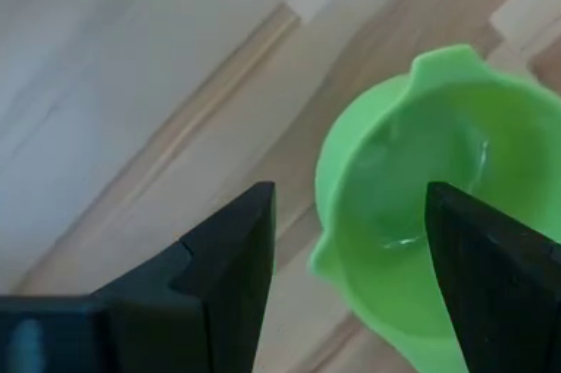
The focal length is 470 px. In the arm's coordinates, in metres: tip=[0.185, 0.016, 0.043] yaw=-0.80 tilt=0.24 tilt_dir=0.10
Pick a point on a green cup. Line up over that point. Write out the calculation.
Green cup: at (461, 125)
Going straight down, the gripper lands at: (317, 149)
Offset right in the image ≈ 0.049 m
Offset up in the image ≈ 0.010 m
Image right, in the arm's axes = (cos(yaw), sin(yaw)) = (cos(-0.80), sin(-0.80)) = (0.697, -0.717)
Image up, in the arm's axes = (-sin(yaw), cos(yaw)) = (0.717, 0.697)
Move = offset right · image right + offset up · image up = 0.049 · (0.697, -0.717) + 0.010 · (0.717, 0.697) = (0.041, -0.028) m
Goal = tip + move = (0.185, 0.016) + (0.041, -0.028) = (0.226, -0.012) m
Distance to move = √(0.041² + (-0.028)²) = 0.050 m
Lined up before the move (within 0.02 m)? 0.050 ≥ 0.02, so no
